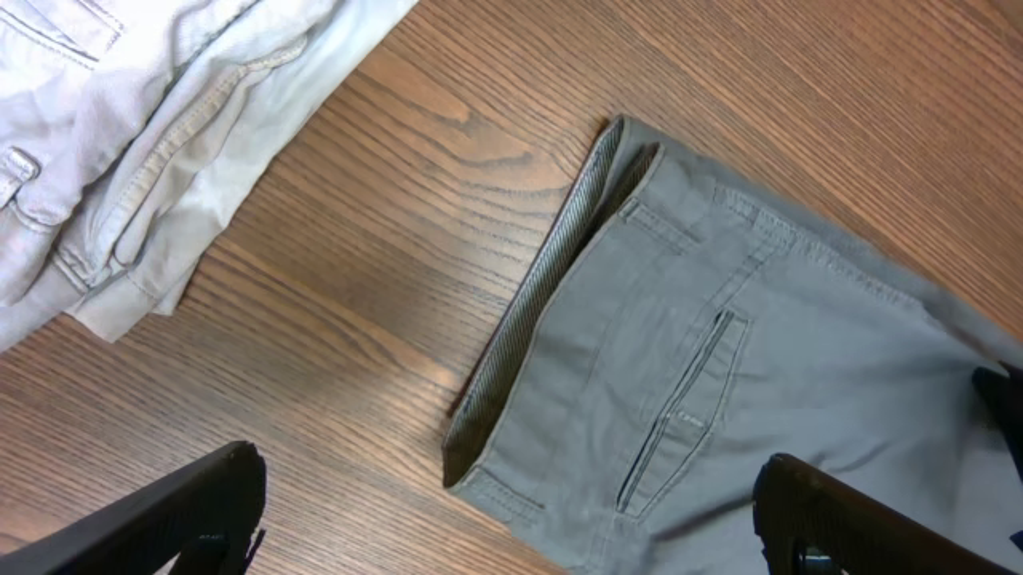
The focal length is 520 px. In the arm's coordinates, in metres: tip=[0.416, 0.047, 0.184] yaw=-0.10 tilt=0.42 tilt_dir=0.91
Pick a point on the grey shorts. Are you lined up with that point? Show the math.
Grey shorts: at (715, 341)
Going straight down, the gripper lands at: (430, 315)
Offset right in the picture ≈ 0.173 m
Offset up in the picture ≈ -0.020 m
Picture right, in the arm's axes = (cos(yaw), sin(yaw)) = (cos(-0.10), sin(-0.10)) = (0.995, -0.100)
Picture up, in the arm's axes = (-sin(yaw), cos(yaw)) = (0.100, 0.995)
Move = offset right × picture right + offset up × picture up = 0.173 × (0.995, -0.100) + (-0.020) × (0.100, 0.995) = (0.170, -0.037) m
Goal = tip + move = (0.416, 0.047) + (0.170, -0.037) = (0.586, 0.010) m
Distance to move = √(0.170² + (-0.037)²) = 0.174 m
Lined up (within 0.02 m)? 0.174 ≥ 0.02, so no
